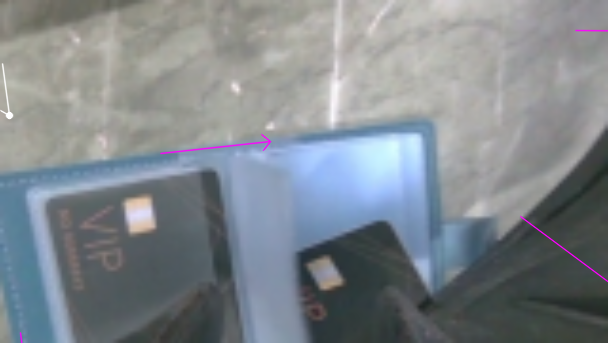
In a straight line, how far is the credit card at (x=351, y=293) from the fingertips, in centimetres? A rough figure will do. About 4cm straight-line.
